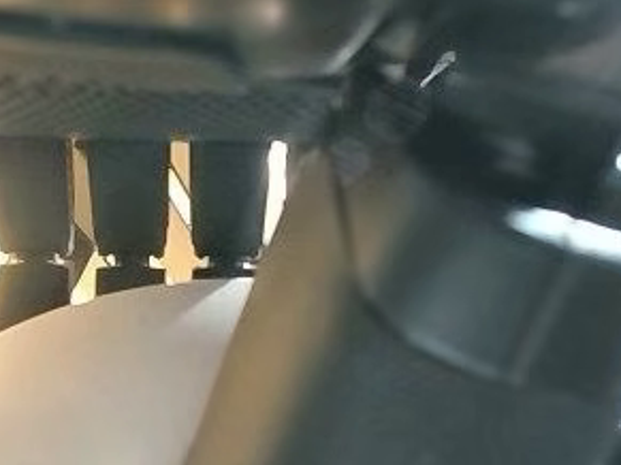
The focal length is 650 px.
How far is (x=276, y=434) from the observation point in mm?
72

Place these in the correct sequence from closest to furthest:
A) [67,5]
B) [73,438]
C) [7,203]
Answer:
[67,5] < [73,438] < [7,203]

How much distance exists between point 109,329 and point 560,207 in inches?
2.55

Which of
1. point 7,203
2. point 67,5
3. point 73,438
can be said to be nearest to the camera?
point 67,5

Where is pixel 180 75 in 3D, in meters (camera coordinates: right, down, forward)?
(-0.013, -0.015, 0.066)

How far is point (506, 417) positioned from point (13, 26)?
0.062m

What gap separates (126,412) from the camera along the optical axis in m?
0.089

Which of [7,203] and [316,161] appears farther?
[7,203]

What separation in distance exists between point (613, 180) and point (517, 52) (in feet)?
0.057

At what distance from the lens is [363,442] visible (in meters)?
0.068

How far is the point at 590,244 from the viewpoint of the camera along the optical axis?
0.065m

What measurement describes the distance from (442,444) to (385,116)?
0.034 metres

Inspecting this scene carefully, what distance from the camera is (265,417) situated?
2.89 inches

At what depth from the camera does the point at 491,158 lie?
66 mm

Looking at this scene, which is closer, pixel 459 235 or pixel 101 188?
pixel 459 235

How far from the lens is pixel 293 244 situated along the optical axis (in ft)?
0.239

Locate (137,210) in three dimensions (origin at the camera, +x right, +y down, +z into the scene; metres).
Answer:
(-0.036, -0.005, 0.135)

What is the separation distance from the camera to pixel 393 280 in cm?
6.4

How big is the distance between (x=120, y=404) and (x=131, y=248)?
0.057 meters

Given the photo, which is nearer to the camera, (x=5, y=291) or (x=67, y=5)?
(x=67, y=5)

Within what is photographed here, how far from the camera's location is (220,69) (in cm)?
6.5

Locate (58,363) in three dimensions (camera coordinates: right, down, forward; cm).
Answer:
(-3.9, 2.0, 9.4)
